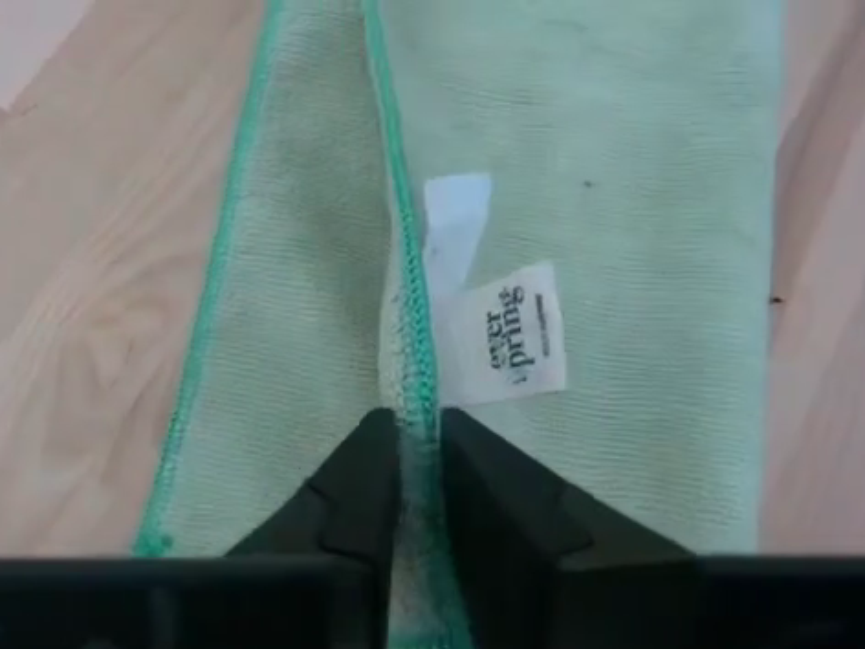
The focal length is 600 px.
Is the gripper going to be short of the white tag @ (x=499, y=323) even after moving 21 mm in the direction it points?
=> Yes.
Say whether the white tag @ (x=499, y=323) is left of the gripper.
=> No.
